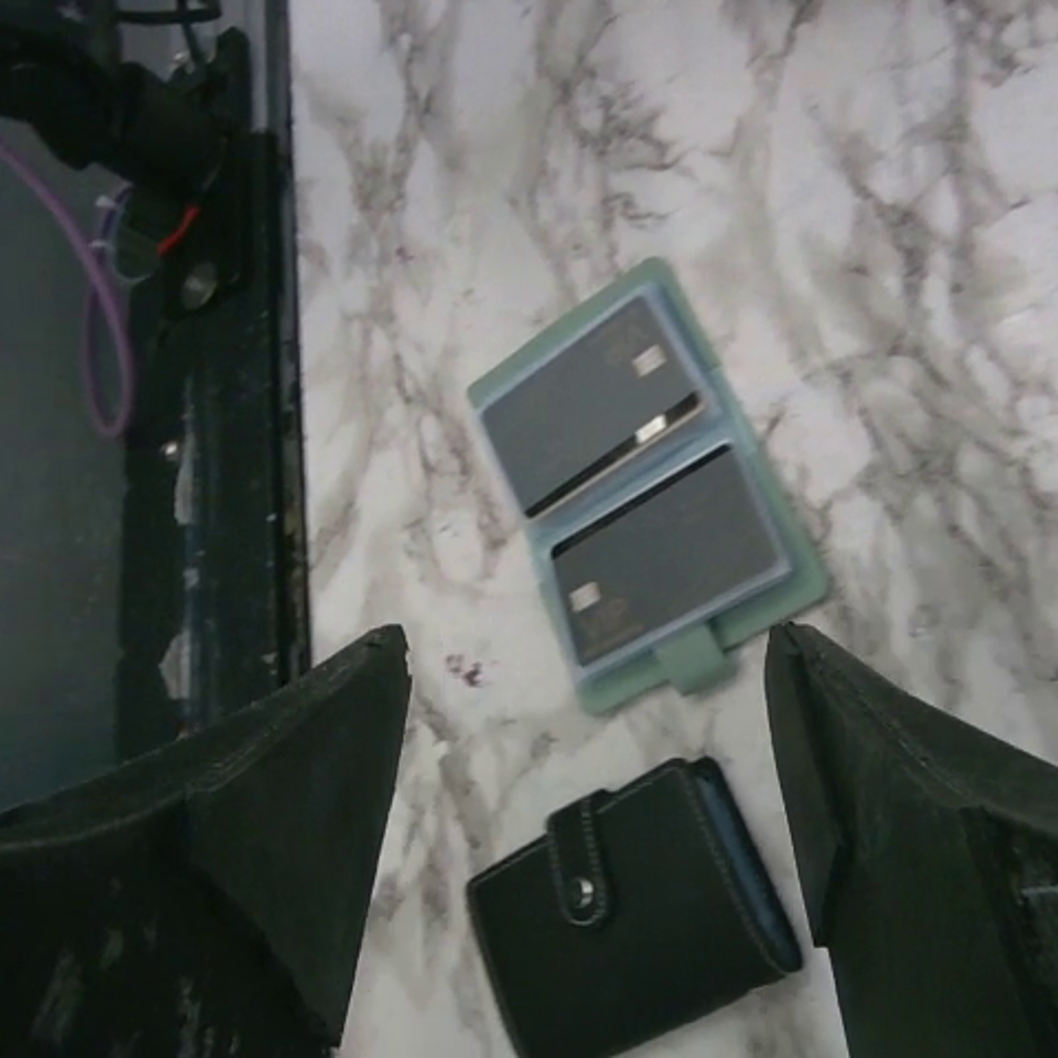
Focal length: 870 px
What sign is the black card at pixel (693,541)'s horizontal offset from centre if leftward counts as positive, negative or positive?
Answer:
Negative
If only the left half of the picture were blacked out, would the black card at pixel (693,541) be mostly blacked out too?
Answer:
No
